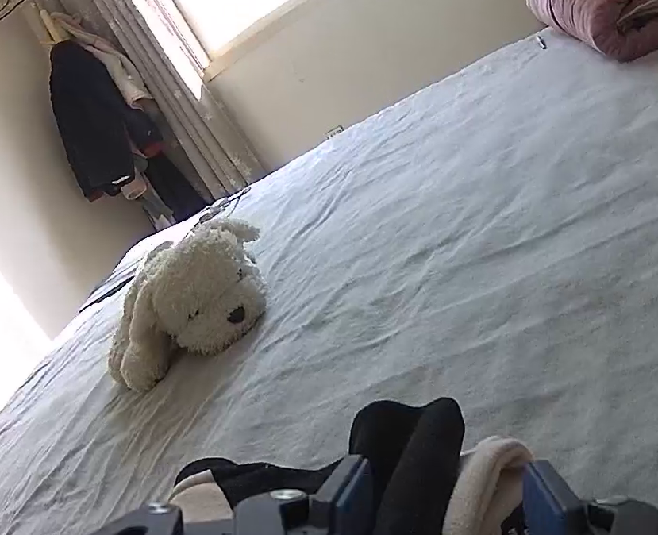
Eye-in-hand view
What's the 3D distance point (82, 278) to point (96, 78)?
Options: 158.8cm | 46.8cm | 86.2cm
86.2cm
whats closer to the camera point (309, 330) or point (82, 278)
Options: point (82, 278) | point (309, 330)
point (309, 330)
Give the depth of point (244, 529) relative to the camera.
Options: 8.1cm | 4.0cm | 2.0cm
8.1cm
